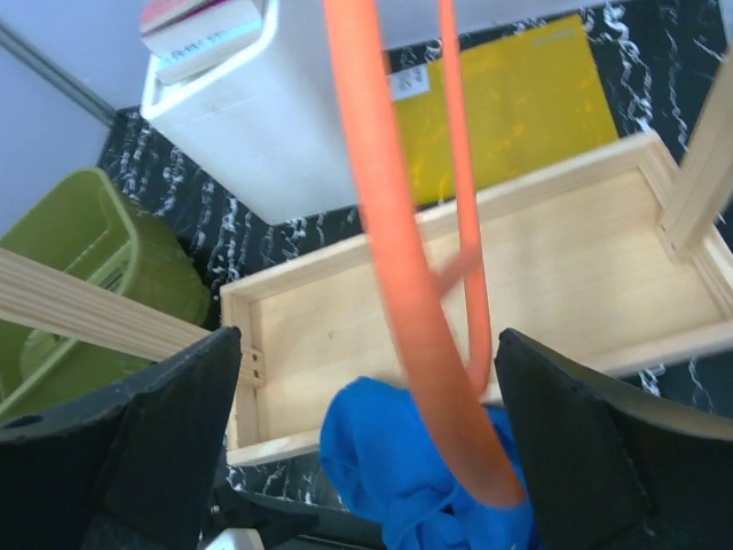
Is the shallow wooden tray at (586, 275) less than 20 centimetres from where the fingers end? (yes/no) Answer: No
